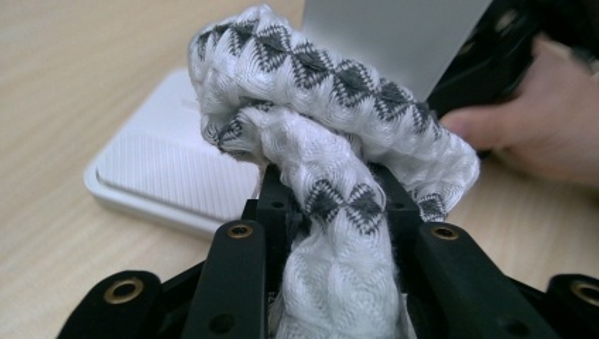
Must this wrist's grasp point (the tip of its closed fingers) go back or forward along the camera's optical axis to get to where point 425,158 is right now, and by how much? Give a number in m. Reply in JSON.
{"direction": "back", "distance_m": 0.018}

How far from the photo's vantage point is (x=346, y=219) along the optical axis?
2.70 inches

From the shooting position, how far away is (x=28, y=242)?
0.16 meters

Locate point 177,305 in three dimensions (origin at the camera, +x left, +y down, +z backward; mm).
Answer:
(27, 30, -67)

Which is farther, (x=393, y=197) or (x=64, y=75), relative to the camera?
(x=64, y=75)

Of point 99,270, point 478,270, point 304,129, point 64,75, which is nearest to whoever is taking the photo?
point 478,270

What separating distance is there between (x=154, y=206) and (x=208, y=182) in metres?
0.03

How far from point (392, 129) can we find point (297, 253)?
44 mm

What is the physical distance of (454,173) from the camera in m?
0.10

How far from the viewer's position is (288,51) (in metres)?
0.08

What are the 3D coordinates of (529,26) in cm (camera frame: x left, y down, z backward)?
(-10.9, -6.9, -14.5)

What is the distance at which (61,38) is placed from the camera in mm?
252

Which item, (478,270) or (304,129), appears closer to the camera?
(478,270)

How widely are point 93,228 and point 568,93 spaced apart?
0.875 feet

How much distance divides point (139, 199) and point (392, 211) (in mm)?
140

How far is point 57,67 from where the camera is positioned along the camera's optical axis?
0.23 meters

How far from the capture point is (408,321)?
70 millimetres

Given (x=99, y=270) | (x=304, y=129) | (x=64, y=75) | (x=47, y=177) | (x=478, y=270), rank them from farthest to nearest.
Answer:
1. (x=64, y=75)
2. (x=47, y=177)
3. (x=99, y=270)
4. (x=304, y=129)
5. (x=478, y=270)

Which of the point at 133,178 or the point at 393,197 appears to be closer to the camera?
the point at 393,197

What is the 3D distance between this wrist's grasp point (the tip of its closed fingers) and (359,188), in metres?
0.04

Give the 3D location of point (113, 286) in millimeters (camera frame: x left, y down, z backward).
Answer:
(37, 23, -60)

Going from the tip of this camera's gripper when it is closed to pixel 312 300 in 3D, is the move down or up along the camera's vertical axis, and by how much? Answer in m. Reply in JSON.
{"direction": "down", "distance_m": 0.020}

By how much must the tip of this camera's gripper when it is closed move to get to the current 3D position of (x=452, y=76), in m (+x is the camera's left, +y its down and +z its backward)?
(-0.066, -0.053, -0.036)

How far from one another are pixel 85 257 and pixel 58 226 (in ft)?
0.09

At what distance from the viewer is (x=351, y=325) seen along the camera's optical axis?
0.06 m

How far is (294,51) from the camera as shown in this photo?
0.274 feet

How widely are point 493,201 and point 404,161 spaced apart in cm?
16.5
